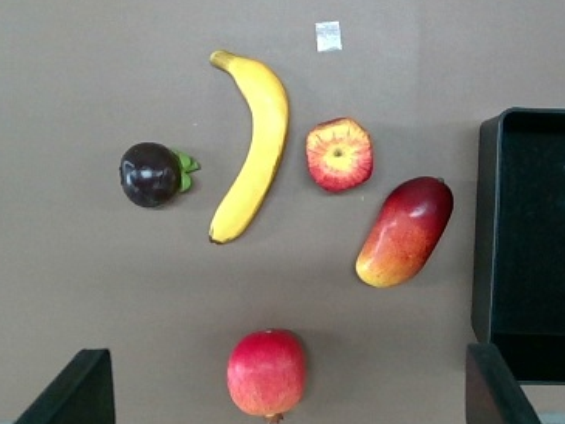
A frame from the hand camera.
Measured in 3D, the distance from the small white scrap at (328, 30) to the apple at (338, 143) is 127 mm.
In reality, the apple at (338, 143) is 61 mm wide.
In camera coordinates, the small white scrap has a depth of 609 mm.
